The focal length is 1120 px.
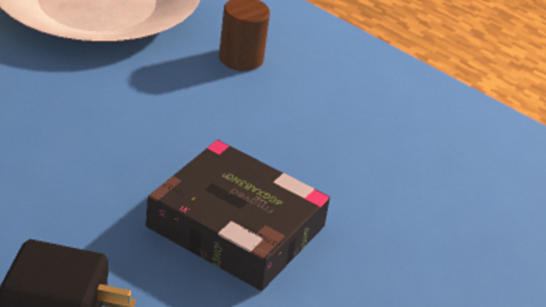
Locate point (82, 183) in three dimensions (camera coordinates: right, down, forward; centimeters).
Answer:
(-12.0, 1.9, 71.8)

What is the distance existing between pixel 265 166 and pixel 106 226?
4.09 inches

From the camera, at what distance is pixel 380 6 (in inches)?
107.95

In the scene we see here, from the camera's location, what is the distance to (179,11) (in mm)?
856

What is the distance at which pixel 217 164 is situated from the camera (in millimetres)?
706

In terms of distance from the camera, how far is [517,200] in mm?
752

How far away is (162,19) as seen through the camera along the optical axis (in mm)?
852

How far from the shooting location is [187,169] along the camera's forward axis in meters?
0.699

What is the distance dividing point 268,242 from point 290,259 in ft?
0.101

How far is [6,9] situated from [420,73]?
0.312 m

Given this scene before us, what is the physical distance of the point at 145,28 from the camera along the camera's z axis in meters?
0.837

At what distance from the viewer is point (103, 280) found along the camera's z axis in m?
0.625

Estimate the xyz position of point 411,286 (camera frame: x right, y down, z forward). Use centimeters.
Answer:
(8.3, 8.0, 67.9)
